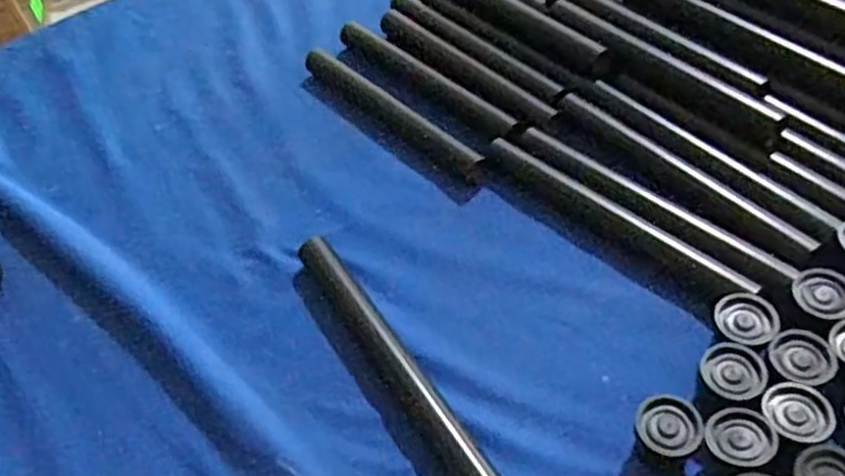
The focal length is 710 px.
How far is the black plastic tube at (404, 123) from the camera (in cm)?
61.5
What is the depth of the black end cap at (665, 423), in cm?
40.9
